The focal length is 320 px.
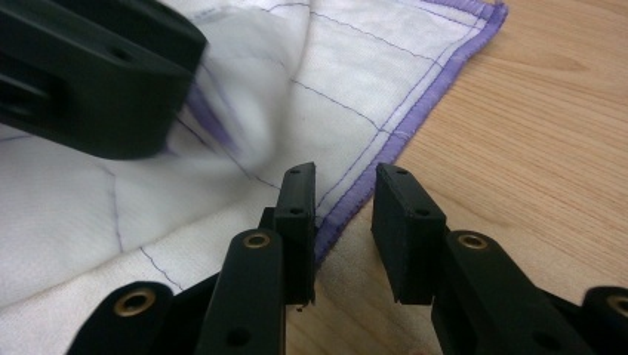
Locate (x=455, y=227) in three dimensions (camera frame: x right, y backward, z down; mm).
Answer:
(49, -110, 17)

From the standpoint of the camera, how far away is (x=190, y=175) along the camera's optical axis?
98 millimetres

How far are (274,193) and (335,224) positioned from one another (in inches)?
0.98

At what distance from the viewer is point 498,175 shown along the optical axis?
0.120 metres

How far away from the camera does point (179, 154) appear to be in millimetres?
100

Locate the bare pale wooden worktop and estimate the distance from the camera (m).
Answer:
(535, 124), 0.131 m

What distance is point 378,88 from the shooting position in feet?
0.467

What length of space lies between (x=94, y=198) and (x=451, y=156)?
12.3cm

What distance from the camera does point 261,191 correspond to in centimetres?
10.2

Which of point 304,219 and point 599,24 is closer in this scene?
point 304,219

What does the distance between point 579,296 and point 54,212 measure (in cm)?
16.0

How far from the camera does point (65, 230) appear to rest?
0.093m

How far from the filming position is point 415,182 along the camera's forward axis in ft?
0.276

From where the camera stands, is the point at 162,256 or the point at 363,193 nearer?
the point at 162,256

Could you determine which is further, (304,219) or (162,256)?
(162,256)

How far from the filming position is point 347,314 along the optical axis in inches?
3.83

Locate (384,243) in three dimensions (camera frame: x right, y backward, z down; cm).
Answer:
(1.9, -8.7, 1.8)

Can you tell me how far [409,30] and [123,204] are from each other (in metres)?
0.147
